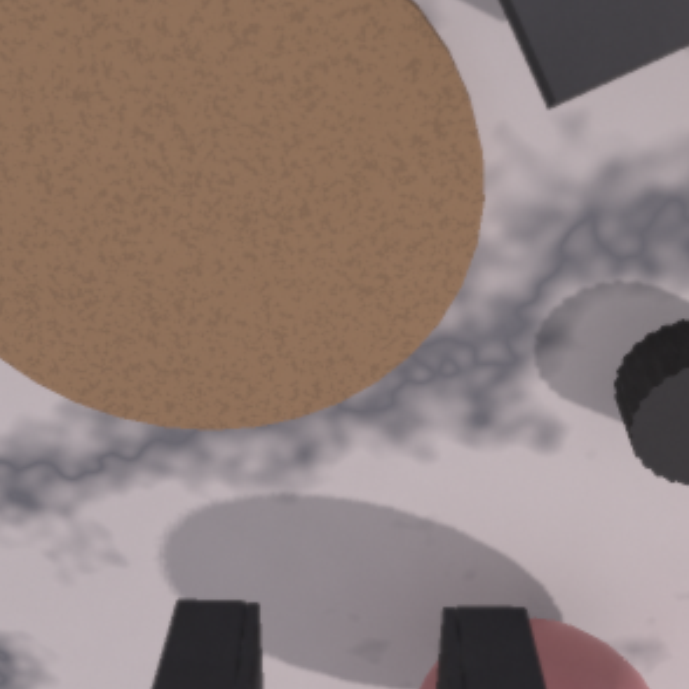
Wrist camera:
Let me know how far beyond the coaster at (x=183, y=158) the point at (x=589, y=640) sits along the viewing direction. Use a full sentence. Subtracting the depth of the coaster at (x=183, y=158) from that of the point at (x=589, y=640) gives 0.052 m.
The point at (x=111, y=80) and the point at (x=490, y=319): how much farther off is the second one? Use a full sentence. The point at (x=490, y=319) is farther from the camera than the point at (x=111, y=80) by 0.032 m.
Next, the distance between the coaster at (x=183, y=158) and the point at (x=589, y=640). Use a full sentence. Measured point to point, the coaster at (x=183, y=158) and the point at (x=589, y=640) are 0.132 m apart.
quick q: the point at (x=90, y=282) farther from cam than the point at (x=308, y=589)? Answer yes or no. No
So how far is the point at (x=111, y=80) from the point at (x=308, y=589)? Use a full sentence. The direct distance between the point at (x=111, y=80) and the point at (x=308, y=589) works out to 0.127 m.
